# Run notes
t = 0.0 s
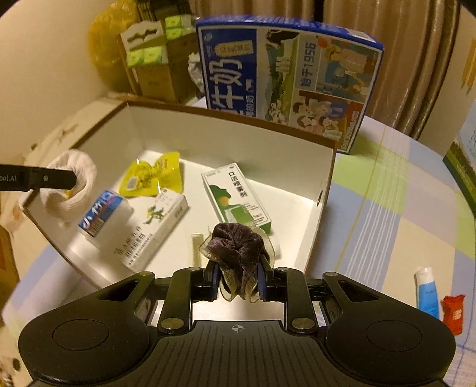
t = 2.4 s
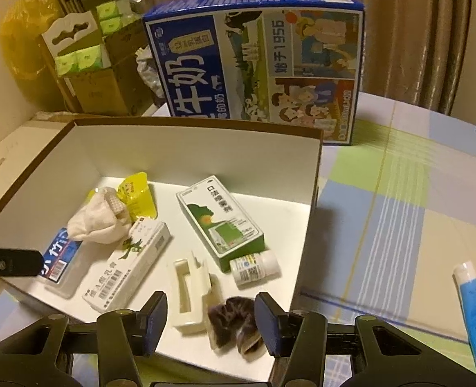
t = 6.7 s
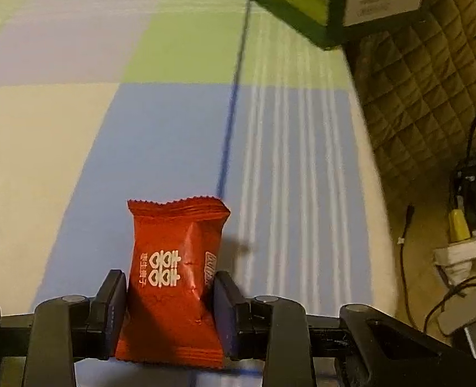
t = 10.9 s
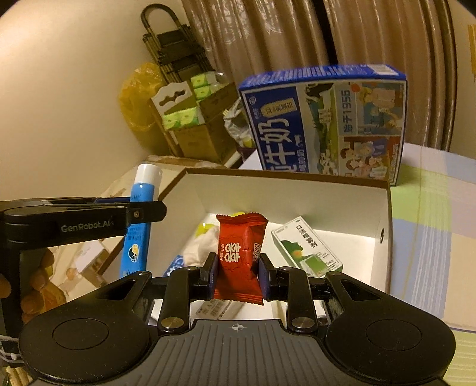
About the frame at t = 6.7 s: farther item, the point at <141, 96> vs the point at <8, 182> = point at <141, 96>
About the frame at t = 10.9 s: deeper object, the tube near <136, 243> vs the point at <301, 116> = point at <301, 116>
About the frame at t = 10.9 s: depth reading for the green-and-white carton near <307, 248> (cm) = 30.9
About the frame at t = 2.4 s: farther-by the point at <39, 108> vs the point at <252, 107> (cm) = 97.8
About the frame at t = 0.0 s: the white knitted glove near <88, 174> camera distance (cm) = 18.7
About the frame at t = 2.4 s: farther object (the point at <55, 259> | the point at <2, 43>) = point at <2, 43>
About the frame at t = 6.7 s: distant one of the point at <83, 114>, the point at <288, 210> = point at <83, 114>
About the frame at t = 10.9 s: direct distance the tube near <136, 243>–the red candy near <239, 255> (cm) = 10.9
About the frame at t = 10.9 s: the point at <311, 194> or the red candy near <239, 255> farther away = point at <311, 194>
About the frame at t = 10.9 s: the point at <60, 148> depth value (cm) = 109.0
